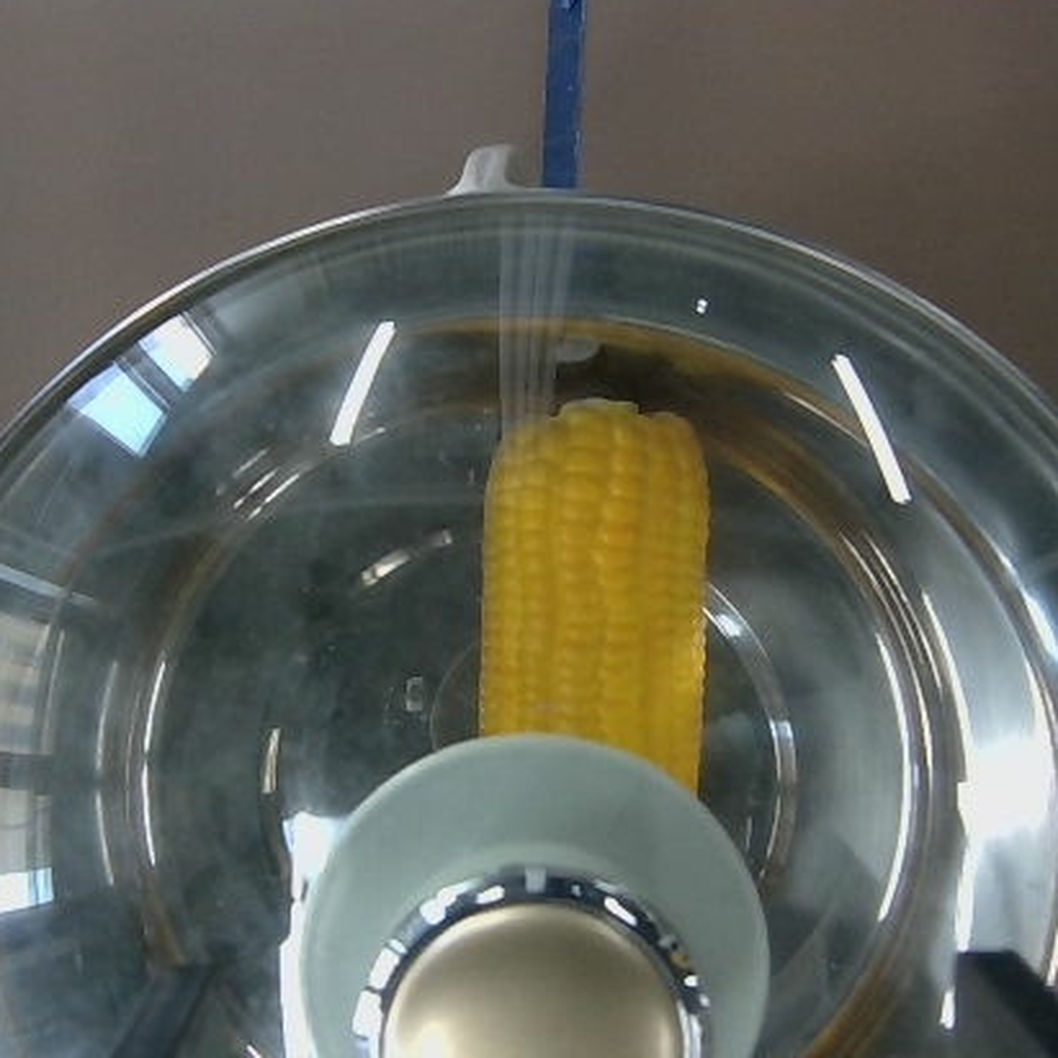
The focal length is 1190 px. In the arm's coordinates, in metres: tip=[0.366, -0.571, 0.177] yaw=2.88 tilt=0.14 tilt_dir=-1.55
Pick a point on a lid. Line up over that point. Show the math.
Lid: at (184, 621)
Where the gripper would land: (580, 982)
Gap right in the image ≈ -0.081 m
Gap up in the image ≈ 0.047 m
Image right, in the arm's axes = (cos(yaw), sin(yaw)) = (cos(2.88), sin(2.88)) = (-0.966, 0.259)
Image up, in the arm's axes = (-sin(yaw), cos(yaw)) = (-0.259, -0.966)
Move = gap right × image right + gap up × image up = -0.081 × (-0.966, 0.259) + 0.047 × (-0.259, -0.966) = (0.066, -0.066) m
Target = tip + move = (0.366, -0.571) + (0.066, -0.066) = (0.432, -0.637) m
Length of the move = √(0.066² + (-0.066)²) = 0.093 m
Already lined up (within 0.02 m)? 0.093 ≥ 0.02, so no
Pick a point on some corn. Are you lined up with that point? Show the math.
Corn: at (595, 498)
Where the gripper would land: (580, 982)
Gap right in the image ≈ 0.007 m
Gap up in the image ≈ 0.070 m
Image right, in the arm's axes = (cos(yaw), sin(yaw)) = (cos(2.88), sin(2.88)) = (-0.966, 0.259)
Image up, in the arm's axes = (-sin(yaw), cos(yaw)) = (-0.259, -0.966)
Move = gap right × image right + gap up × image up = 0.007 × (-0.966, 0.259) + 0.070 × (-0.259, -0.966) = (-0.025, -0.066) m
Target = tip + move = (0.366, -0.571) + (-0.025, -0.066) = (0.341, -0.637) m
Length of the move = √((-0.025)² + (-0.066)²) = 0.071 m
Lined up (within 0.02 m)? 0.071 ≥ 0.02, so no
